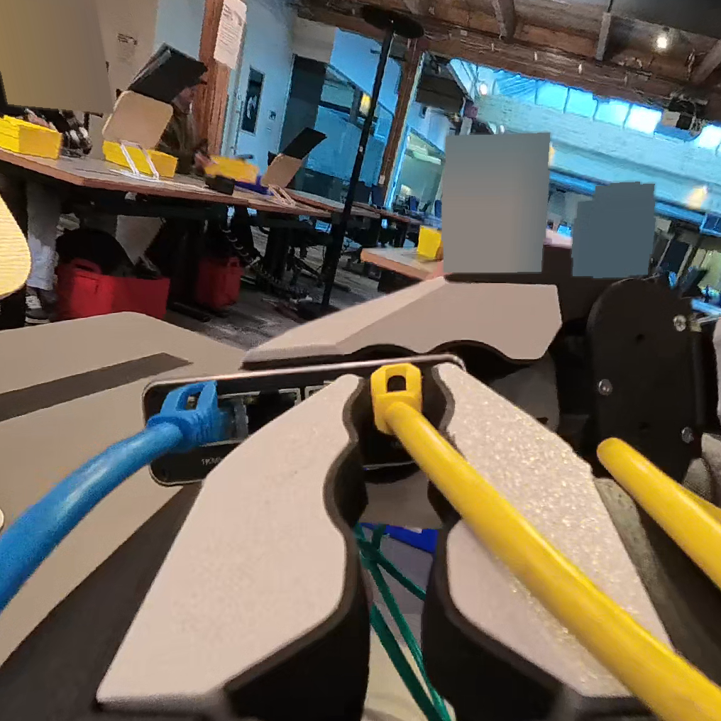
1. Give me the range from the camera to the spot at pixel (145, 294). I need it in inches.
116.9
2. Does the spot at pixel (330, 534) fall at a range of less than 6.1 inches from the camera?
yes
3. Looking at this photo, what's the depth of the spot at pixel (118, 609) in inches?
2.8
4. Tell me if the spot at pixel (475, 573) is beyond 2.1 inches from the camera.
yes
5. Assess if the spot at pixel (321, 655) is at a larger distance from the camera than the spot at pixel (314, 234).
no
